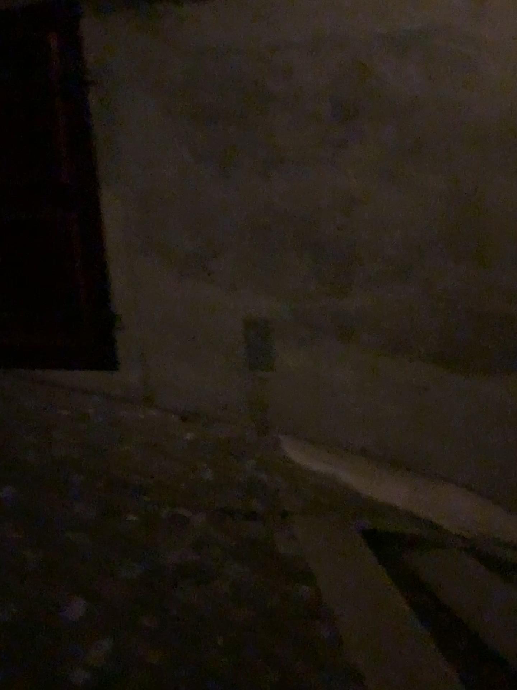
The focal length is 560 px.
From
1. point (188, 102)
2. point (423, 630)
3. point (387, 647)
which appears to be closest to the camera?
point (387, 647)

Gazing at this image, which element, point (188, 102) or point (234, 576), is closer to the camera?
point (234, 576)

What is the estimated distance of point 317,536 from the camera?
91.6 inches

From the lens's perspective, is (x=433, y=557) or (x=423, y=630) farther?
(x=433, y=557)

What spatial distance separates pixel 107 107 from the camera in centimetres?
297

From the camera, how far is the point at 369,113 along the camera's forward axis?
2693 millimetres

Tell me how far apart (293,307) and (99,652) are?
189 cm

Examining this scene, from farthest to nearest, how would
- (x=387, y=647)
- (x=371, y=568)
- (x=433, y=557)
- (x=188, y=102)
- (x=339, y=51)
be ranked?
(x=188, y=102), (x=339, y=51), (x=433, y=557), (x=371, y=568), (x=387, y=647)

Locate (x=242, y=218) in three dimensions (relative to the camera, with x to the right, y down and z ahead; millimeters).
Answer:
(-79, -627, 2957)

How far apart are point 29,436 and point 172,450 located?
698 millimetres

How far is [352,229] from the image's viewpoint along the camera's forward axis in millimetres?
2850

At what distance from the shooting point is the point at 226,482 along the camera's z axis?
2674mm

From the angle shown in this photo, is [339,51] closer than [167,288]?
Yes

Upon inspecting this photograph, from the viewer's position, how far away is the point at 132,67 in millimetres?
2885

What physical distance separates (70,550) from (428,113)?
7.92 feet

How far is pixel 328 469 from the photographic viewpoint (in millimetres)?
2924

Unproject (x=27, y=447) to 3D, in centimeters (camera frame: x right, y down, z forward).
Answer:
(-109, 52, 264)

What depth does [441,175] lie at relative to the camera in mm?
2689

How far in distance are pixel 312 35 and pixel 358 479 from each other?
2.19 m

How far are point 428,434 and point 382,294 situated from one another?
80cm

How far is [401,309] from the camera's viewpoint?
2.90 m

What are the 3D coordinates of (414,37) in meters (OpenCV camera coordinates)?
(0.72, -1.37, 2.57)

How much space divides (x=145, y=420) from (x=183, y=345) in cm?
47
